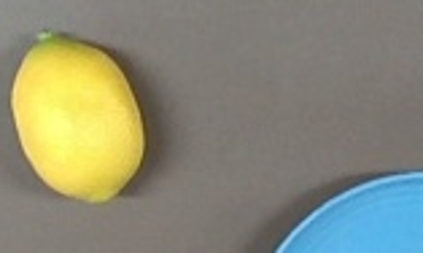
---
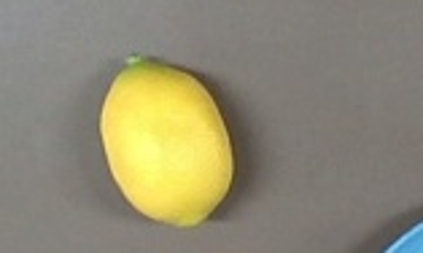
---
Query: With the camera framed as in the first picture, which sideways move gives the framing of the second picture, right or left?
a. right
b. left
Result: b
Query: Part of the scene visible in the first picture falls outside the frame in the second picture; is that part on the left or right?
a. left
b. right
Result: b
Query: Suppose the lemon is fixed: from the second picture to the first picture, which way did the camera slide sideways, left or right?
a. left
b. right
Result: b
